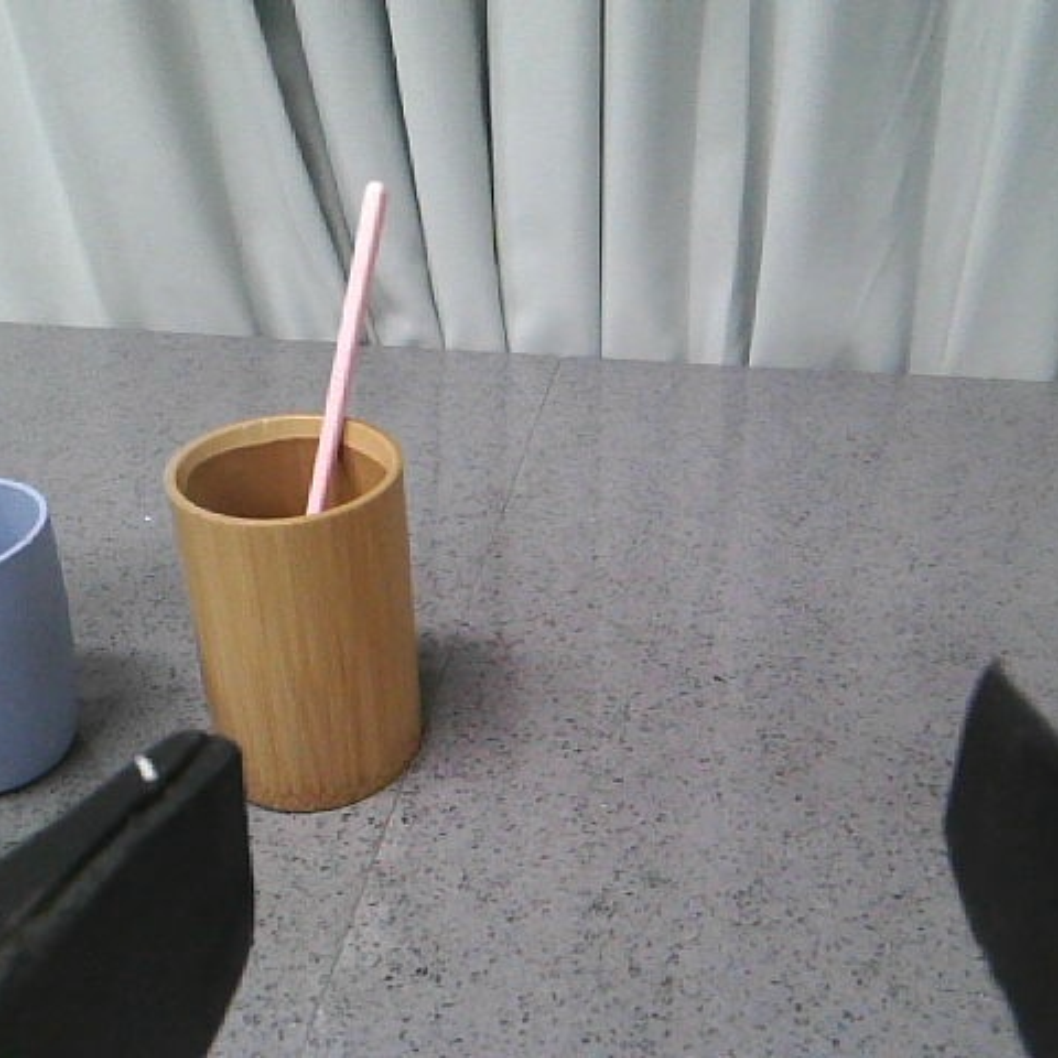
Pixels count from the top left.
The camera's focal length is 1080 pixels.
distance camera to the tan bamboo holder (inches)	14.5
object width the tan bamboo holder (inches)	3.0
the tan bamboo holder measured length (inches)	5.9
